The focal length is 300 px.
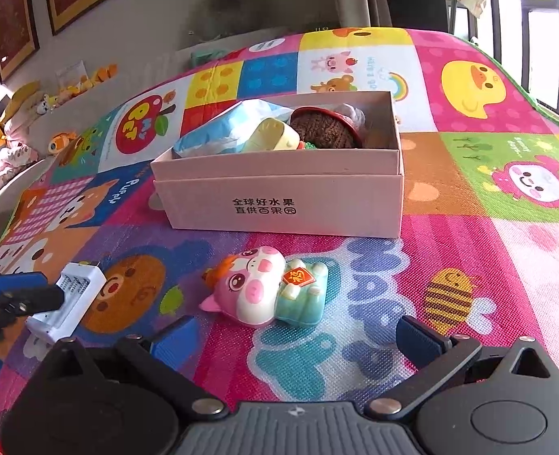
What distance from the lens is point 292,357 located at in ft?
0.475

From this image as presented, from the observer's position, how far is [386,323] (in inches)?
5.88

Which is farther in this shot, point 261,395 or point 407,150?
point 407,150

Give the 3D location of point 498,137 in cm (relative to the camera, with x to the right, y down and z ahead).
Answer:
(28.7, -12.5, 30.9)

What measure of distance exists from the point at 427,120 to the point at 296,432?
0.422m

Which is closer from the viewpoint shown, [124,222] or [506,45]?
[124,222]

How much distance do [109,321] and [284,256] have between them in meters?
0.138

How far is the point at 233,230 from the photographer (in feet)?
0.801

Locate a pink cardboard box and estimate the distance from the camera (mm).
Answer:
(280, 203), 213 mm

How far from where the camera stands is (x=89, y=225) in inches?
12.50

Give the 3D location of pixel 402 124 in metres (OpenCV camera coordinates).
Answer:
(0.167, -0.143, 0.373)

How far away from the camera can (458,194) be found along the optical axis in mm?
237

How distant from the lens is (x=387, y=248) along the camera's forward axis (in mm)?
197

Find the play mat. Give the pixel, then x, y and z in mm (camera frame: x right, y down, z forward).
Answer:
(495,256), at (149, 18, 169)

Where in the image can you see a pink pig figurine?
(267, 290)

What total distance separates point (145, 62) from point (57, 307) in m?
1.318

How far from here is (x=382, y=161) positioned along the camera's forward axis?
6.85 inches

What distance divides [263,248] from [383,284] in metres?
0.075

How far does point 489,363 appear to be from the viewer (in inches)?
2.69

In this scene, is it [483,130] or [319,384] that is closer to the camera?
[319,384]
